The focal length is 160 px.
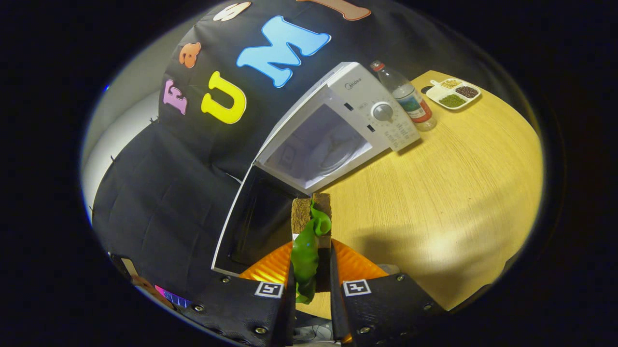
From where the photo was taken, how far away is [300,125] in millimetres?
329

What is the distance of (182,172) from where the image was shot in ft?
2.726

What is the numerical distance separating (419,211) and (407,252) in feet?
0.283

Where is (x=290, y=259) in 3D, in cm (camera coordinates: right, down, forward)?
(-1.6, 6.3, 9.5)

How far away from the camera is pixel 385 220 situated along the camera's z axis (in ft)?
0.926

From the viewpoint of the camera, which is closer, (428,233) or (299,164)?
(428,233)

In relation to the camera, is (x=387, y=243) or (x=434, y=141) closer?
(x=387, y=243)

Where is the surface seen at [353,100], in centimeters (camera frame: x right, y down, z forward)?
(7.2, -16.4, 24.5)

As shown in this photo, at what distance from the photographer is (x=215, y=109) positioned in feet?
2.236

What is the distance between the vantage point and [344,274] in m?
0.079

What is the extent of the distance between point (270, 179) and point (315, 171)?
0.511 feet

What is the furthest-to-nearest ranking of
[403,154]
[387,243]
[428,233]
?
[403,154] > [387,243] > [428,233]

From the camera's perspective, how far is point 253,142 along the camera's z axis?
0.846 m

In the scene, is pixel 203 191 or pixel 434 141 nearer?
pixel 434 141

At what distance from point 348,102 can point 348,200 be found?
272mm

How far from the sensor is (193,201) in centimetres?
82.3

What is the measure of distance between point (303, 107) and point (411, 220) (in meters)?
0.323

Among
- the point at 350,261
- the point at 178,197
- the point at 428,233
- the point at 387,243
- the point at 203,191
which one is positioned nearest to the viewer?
the point at 350,261

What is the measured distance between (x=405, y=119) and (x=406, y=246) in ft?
0.908

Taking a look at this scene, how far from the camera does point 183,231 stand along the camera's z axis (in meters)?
0.690

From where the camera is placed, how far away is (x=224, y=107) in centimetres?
66.9

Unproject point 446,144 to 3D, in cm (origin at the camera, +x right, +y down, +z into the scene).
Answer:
(28.8, -8.7, 24.2)

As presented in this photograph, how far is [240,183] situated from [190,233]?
0.591m
